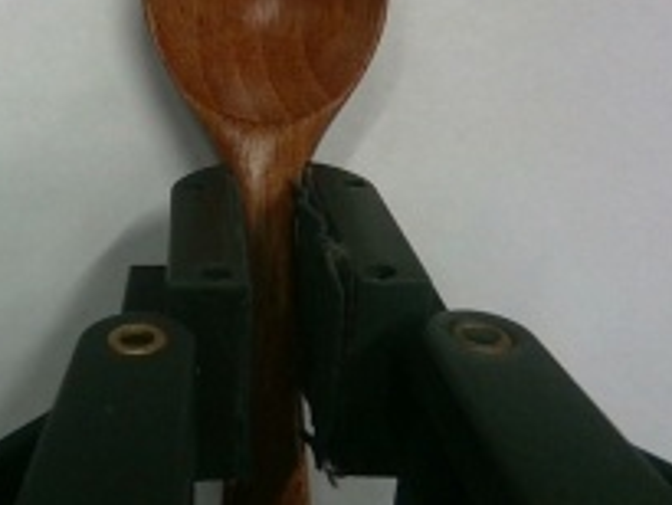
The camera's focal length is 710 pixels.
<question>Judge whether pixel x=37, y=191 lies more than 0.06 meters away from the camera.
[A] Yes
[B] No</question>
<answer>[A] Yes</answer>
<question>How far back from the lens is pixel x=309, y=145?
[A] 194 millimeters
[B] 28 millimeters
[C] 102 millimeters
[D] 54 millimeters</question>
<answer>[C] 102 millimeters</answer>
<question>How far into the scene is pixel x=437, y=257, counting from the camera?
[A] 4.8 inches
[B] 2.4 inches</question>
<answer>[A] 4.8 inches</answer>
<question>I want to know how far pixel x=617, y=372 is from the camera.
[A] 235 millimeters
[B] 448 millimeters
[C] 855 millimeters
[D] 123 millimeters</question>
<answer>[D] 123 millimeters</answer>
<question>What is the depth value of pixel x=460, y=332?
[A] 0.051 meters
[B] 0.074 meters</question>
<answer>[B] 0.074 meters</answer>
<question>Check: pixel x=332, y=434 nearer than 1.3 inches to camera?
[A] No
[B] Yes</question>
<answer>[A] No</answer>
